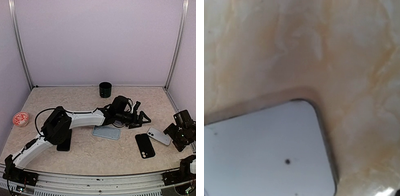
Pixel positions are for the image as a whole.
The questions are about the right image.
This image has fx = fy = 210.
Input: Between the phone at 251,155 and the point at 309,135, what's the distance? Tell me briefly.
Output: Roughly 4.4 centimeters.
Input: How far is the point at 396,163 to the point at 388,161? Tell me briefly.
Output: 0.5 centimeters or so.
Input: Give the depth of the phone at 251,155 relative to the camera. Tell me briefly.
Output: Close to 13.9 centimeters.
Input: I'm wondering how far the point at 354,119 is from the point at 217,49. Tell me briefly.
Output: Best guess: 11.6 centimeters.
Input: Which object has the greater depth, the point at 302,173 or the point at 217,49? Answer in a sentence.
Output: I think the point at 217,49.
Input: Next, the distance between the point at 302,173 and the point at 293,7. Tell me briefly.
Output: Best guess: 11.0 centimeters.
Input: distance from camera to the point at 354,119? Answer in a sentence.
Output: That's 12.7 centimeters.
Input: How much distance separates the camera from the point at 396,163? Answer in a sentence.
Output: It's 12.1 centimeters away.
